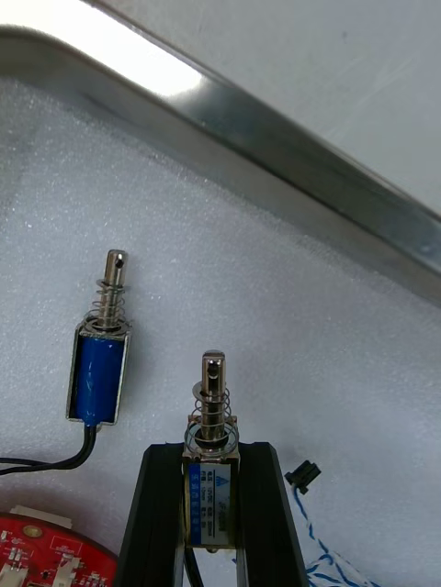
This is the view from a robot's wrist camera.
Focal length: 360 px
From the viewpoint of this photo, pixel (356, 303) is 12cm away.
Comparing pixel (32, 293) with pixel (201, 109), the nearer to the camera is pixel (201, 109).
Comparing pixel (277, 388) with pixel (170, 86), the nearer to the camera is pixel (170, 86).
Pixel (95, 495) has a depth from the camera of 13cm.
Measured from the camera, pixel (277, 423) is 13cm away.
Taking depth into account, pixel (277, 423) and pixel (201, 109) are 10cm apart.
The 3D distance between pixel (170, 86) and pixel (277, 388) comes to 10cm.
